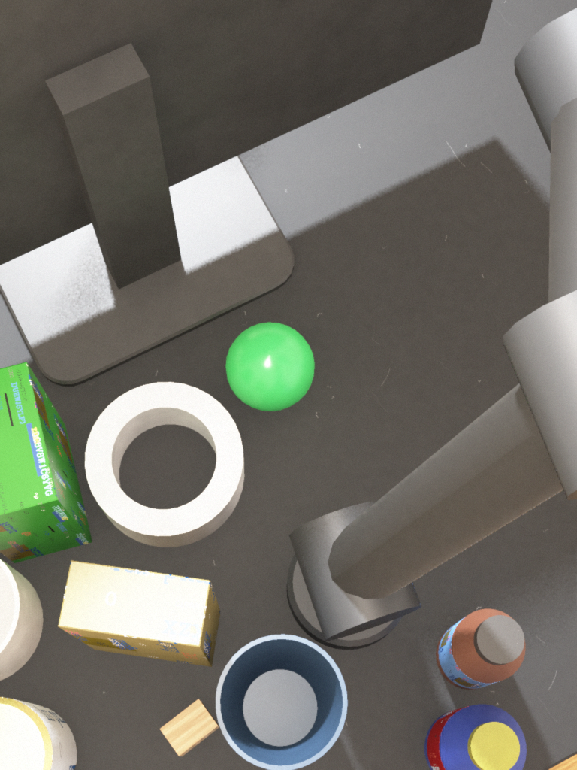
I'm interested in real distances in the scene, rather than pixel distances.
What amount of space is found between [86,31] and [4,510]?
0.291 metres

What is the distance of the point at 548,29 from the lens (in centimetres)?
60.2

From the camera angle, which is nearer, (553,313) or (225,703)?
(553,313)

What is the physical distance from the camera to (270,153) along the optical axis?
1.001 meters

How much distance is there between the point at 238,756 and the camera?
861 millimetres

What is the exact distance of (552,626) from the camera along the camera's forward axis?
0.891 meters

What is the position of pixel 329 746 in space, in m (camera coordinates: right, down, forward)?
(0.026, 0.229, 0.768)

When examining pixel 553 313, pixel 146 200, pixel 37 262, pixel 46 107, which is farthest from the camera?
pixel 37 262

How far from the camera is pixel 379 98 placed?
3.339 feet

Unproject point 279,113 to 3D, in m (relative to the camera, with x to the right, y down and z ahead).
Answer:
(-0.006, -0.197, 0.882)

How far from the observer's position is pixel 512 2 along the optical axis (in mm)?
1047

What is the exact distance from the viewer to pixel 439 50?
91.7cm

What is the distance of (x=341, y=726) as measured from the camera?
2.531 feet

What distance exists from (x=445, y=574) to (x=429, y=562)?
0.222 m

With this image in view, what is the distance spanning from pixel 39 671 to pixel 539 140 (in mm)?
580

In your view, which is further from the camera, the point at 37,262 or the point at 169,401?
the point at 37,262

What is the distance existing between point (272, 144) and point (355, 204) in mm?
87
